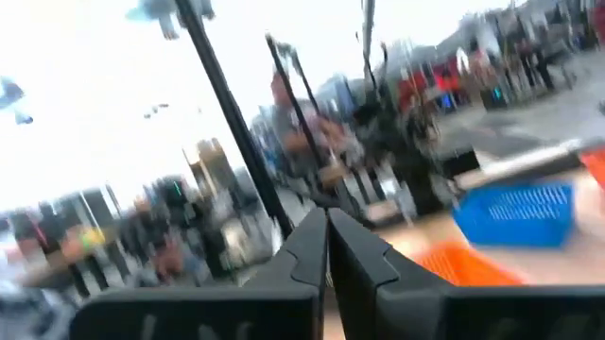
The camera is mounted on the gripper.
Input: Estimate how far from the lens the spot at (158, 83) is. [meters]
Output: 2.90 m
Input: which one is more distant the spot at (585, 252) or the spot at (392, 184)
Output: the spot at (392, 184)
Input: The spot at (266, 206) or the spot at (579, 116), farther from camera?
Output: the spot at (579, 116)
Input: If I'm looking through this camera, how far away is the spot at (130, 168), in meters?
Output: 2.93 m
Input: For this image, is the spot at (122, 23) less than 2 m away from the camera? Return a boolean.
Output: false
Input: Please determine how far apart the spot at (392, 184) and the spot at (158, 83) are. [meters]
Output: 2.83 m
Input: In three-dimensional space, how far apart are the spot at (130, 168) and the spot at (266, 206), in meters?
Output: 2.65 m
